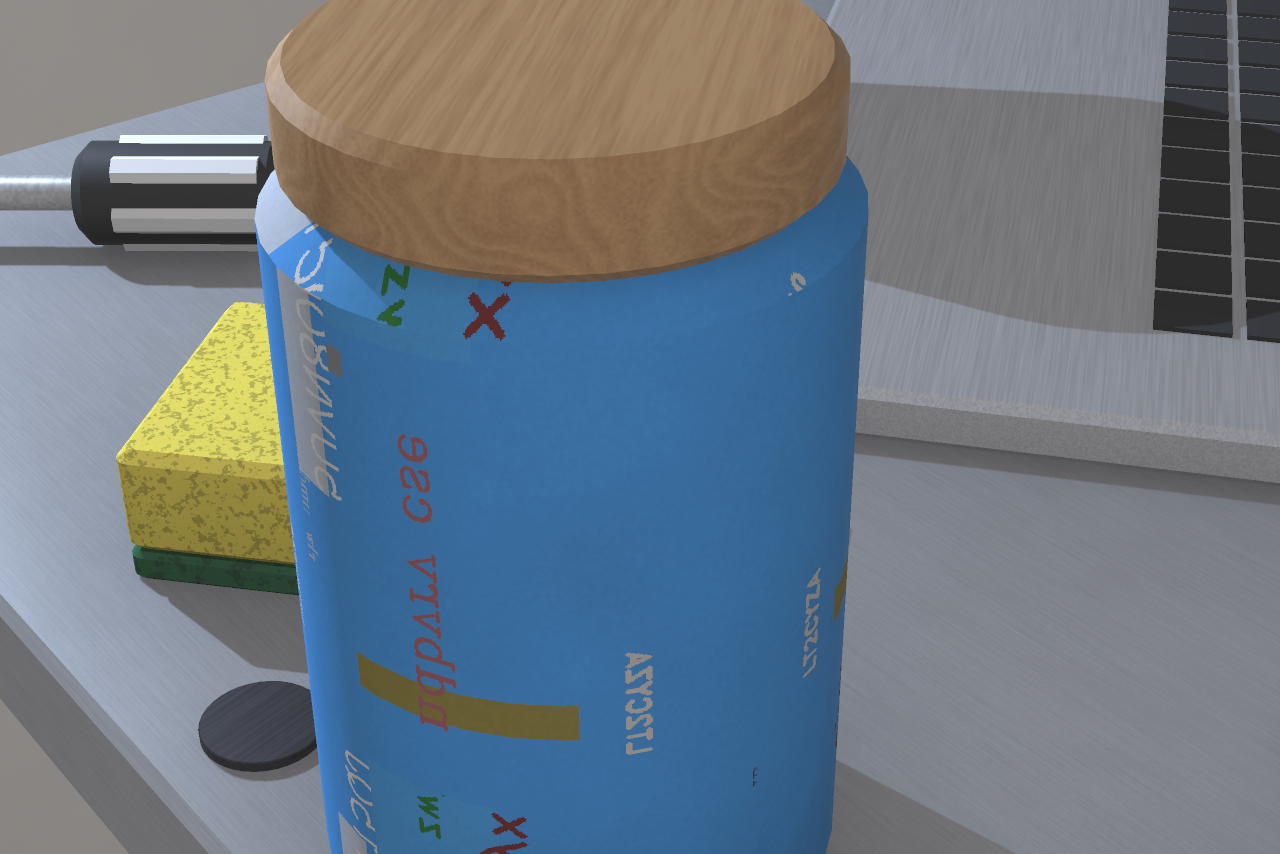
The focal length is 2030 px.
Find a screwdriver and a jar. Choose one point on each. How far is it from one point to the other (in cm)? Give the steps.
Screwdriver: pixel (157, 191), depth ≈ 46.4 cm
Jar: pixel (567, 417), depth ≈ 22.8 cm
Difference across the image ≈ 11.5 cm
Depth difference = 46.4 − 22.8 = 23.6 cm
Straight-line distance = √(difference across the image² + depth difference²) = √(11.5² + 23.6²) = 26.3 cm
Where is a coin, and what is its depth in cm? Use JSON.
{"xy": [259, 726], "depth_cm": 33.1}
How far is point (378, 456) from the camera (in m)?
0.239
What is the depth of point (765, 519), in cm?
24.6
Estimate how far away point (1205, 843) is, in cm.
31.0
